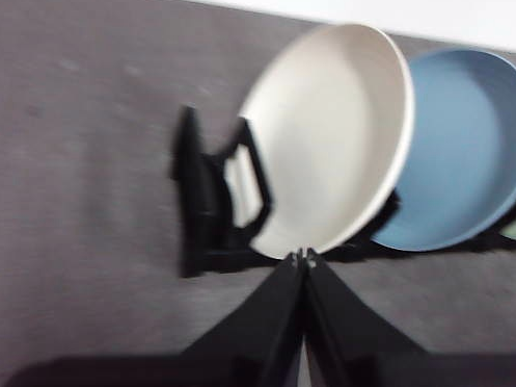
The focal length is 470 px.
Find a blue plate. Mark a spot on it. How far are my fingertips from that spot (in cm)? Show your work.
Where the fingertips would meet: pixel (302, 264), depth: about 13.3 cm
Blue plate: pixel (466, 173), depth: about 42.3 cm
Forward = object depth - fingertip depth = 42.3 - 13.3 = 29.0 cm
Right of the fingertips: about 14.7 cm
Down from the fingertips: about -2.3 cm
Straight-line distance = sqrt(forward^2 + right^2 + down^2) = sqrt(29.0^2 + 14.7^2 + (-2.3)^2) = 32.6 cm
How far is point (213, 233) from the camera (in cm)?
39.2
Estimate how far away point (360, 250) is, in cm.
43.7
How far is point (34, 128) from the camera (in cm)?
43.7
